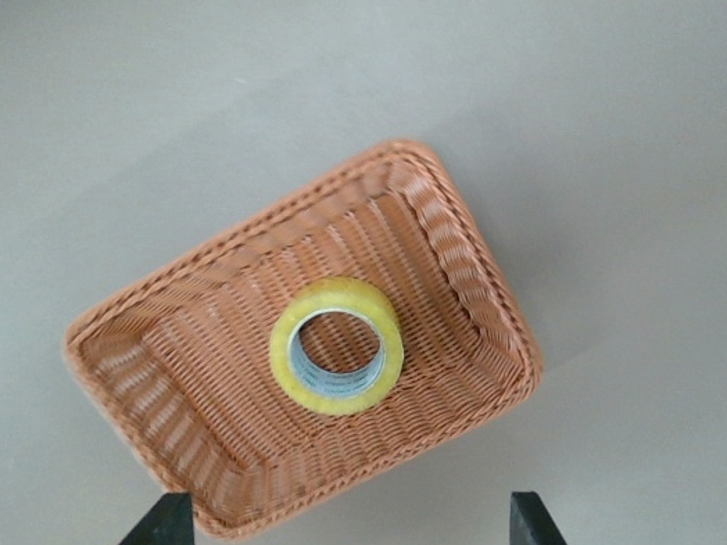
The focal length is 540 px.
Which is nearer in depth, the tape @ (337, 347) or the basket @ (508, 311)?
the basket

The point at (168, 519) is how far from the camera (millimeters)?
133 mm

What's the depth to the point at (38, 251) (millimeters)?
486 mm

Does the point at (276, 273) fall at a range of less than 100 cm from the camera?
yes

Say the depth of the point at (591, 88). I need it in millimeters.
448 mm

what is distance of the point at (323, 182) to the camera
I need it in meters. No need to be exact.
0.41 m

